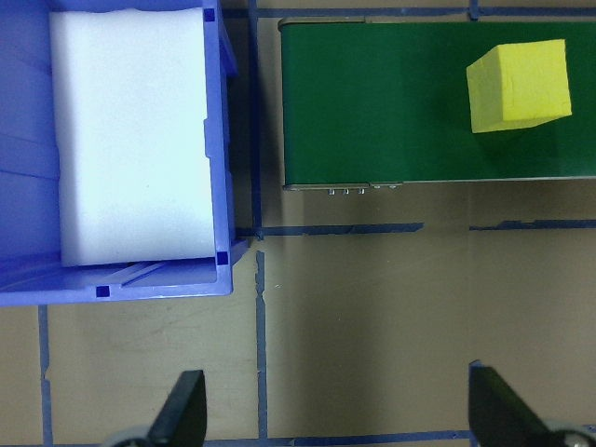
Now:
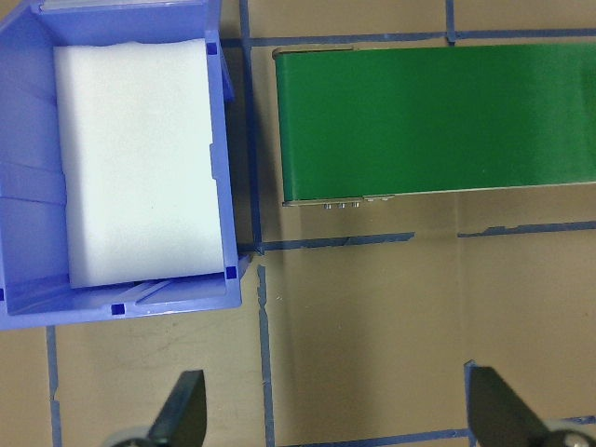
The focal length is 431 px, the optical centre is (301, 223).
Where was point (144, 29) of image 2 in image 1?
out of view
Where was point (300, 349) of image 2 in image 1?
[297, 340]
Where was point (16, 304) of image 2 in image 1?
[2, 280]
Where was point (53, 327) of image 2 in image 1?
[45, 305]
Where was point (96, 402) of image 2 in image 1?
[87, 383]
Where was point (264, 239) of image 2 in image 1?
[265, 224]
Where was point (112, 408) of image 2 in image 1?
[103, 390]
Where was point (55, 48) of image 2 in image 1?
[51, 14]
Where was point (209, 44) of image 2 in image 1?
[206, 10]
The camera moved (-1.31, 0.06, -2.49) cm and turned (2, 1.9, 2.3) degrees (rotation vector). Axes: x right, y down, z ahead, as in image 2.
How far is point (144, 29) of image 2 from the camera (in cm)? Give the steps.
Match in image 1: out of view, so can't triangulate
Estimated depth ≈ 44.5 cm
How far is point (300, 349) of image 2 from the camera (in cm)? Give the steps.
Match in image 1: (297, 340)
Lens distortion: small
Without the rotation = (297, 340) rotated by (-2, -1.9, -2.3) degrees = (288, 357)
Parallax in x = 288 - 300 = -12 px
Pixels from centre = 288 - 301 = -13 px
Depth = (focal length * move right - pixels from centre * move ahead) / parallax = (431 * (-1.31) - (-13) * (-2.49)) / (-12) = (-564.61 - 32.37) / (-12) = -596.98 / (-12) = 49.7 cm
